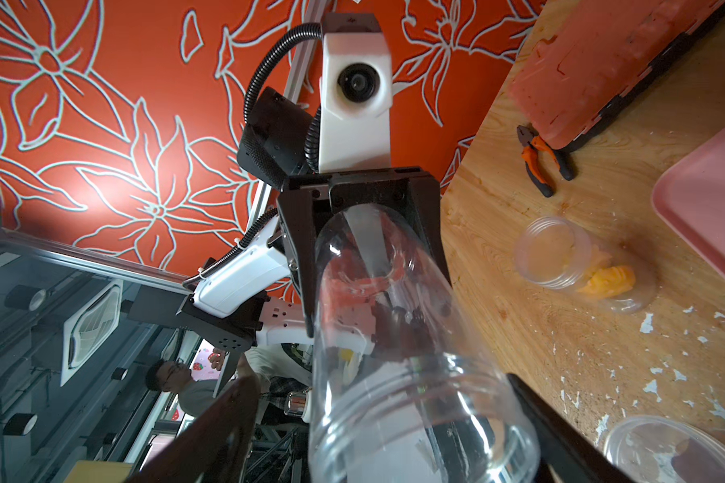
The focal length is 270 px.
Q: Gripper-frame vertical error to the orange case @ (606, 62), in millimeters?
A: 117 up
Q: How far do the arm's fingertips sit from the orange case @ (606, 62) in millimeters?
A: 439
